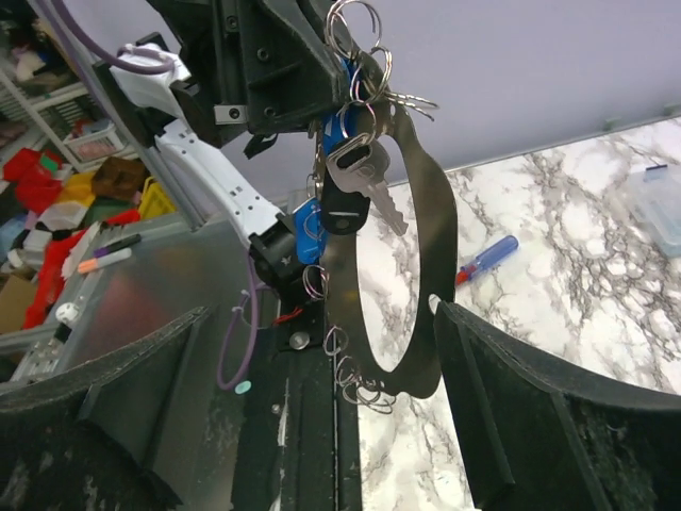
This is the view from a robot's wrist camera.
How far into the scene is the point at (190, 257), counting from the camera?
Estimated at 82.6 cm.
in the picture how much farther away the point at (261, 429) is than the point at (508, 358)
The point at (261, 429) is 43.7 cm farther back.
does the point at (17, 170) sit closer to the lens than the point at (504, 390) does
nope
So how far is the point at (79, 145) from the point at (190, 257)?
198.7 cm or so.
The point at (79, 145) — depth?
Estimated at 230.1 cm.
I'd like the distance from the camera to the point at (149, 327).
Maybe 71.9 cm.
